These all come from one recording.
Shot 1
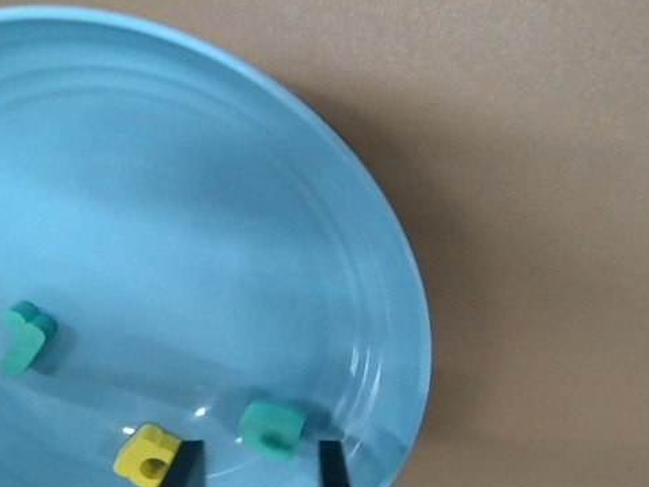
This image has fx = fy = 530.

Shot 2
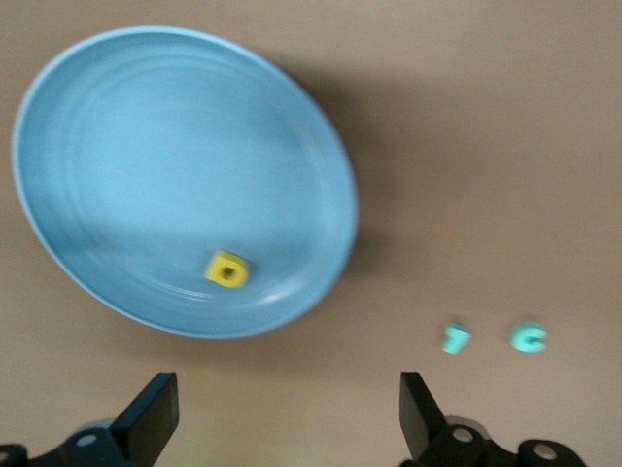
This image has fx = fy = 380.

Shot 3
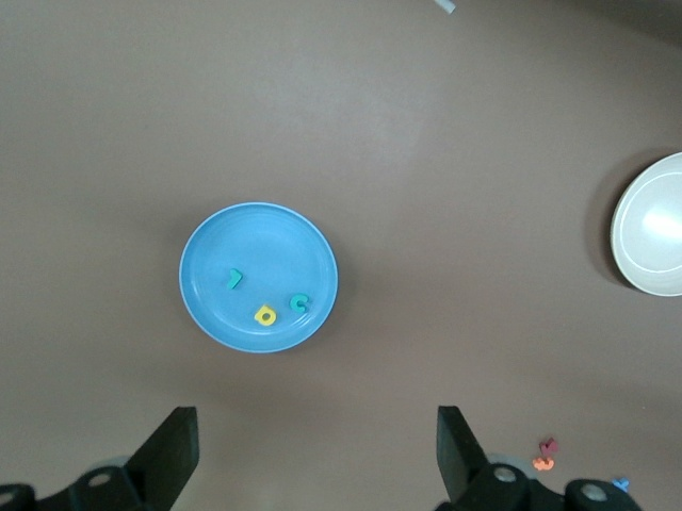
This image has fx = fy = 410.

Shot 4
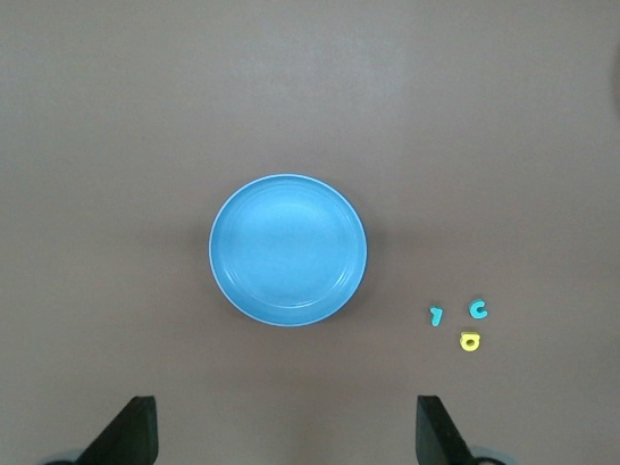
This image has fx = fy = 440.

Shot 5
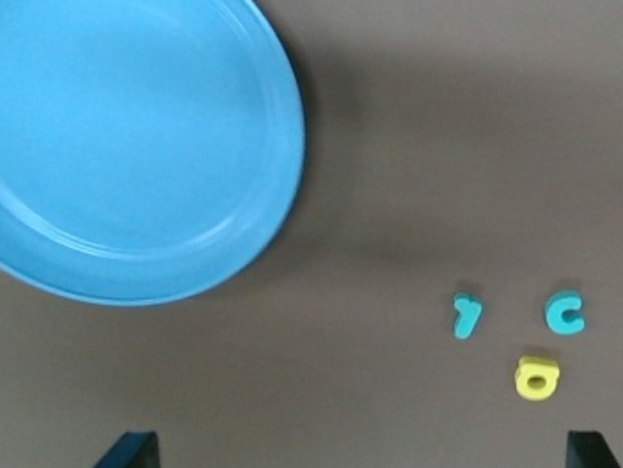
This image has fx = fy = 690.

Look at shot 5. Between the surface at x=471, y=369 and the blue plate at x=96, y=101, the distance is twenty-six centimetres.
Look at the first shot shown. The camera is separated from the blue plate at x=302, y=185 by fifteen centimetres.
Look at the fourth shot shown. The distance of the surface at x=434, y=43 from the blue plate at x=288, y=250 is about thirty-one centimetres.
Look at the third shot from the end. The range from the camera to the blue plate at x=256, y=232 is fifty-three centimetres.
